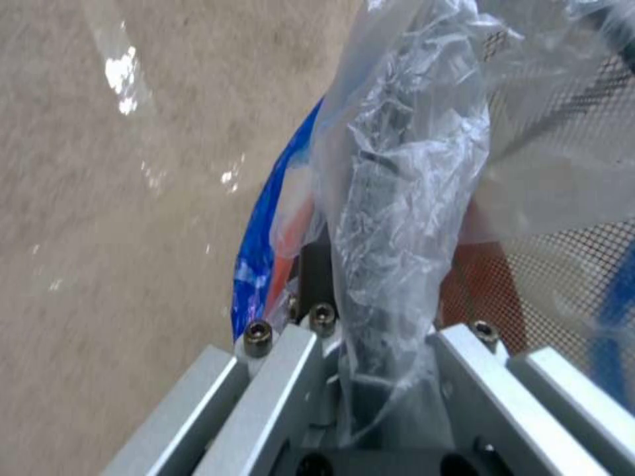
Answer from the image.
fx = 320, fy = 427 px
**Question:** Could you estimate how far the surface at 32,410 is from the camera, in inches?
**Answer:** 12.7 inches or so.

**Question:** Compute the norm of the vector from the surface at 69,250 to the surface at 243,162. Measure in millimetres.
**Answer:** Just about 226 millimetres.

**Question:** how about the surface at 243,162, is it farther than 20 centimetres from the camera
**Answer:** yep

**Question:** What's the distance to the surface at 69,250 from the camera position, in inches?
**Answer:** Approximately 14.5 inches.

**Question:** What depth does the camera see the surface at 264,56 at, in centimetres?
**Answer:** Close to 53.7 centimetres.

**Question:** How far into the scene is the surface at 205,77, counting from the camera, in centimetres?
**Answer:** The surface at 205,77 sits about 48.8 centimetres away.

